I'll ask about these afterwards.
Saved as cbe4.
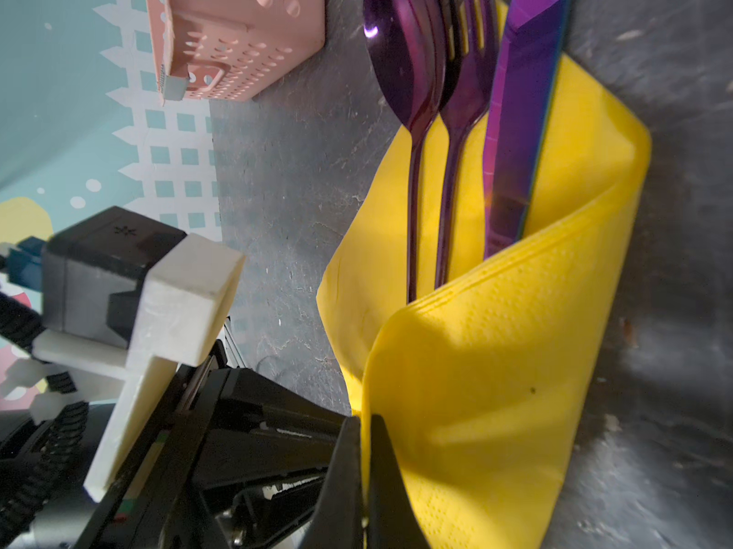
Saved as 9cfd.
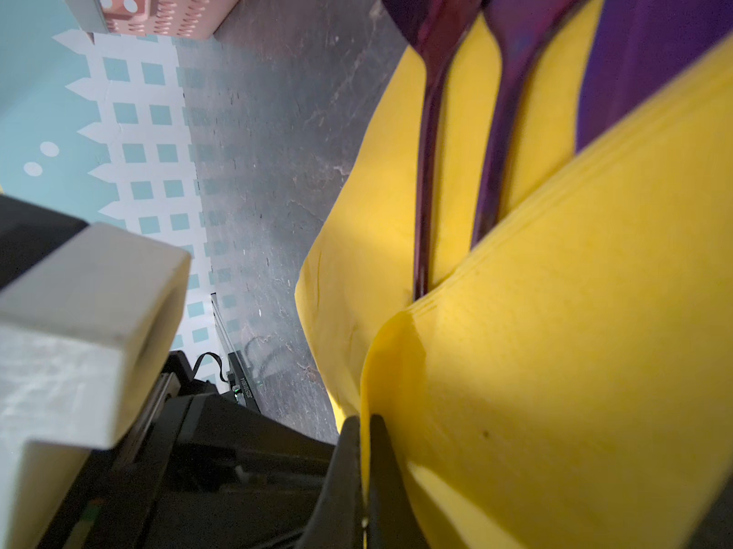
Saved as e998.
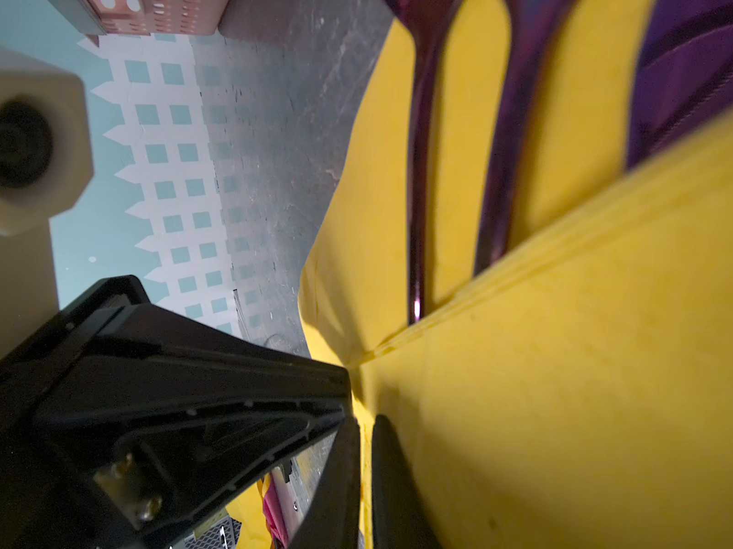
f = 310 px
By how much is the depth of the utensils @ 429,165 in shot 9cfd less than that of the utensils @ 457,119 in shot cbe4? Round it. 3 centimetres.
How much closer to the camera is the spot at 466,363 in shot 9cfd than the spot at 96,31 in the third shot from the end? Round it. 42 centimetres.
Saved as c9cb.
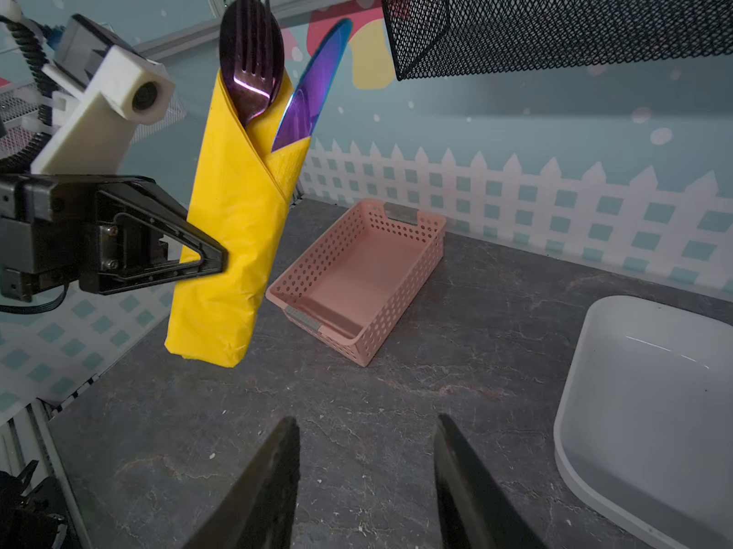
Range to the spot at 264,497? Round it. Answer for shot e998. 63 centimetres.
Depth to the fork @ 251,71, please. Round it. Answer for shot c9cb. 17 centimetres.
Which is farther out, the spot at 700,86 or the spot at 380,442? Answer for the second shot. The spot at 380,442.
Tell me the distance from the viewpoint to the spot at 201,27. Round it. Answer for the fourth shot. 64 centimetres.
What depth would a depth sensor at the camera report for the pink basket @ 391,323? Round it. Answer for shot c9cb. 51 centimetres.
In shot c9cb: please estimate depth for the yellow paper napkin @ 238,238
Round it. 20 centimetres.
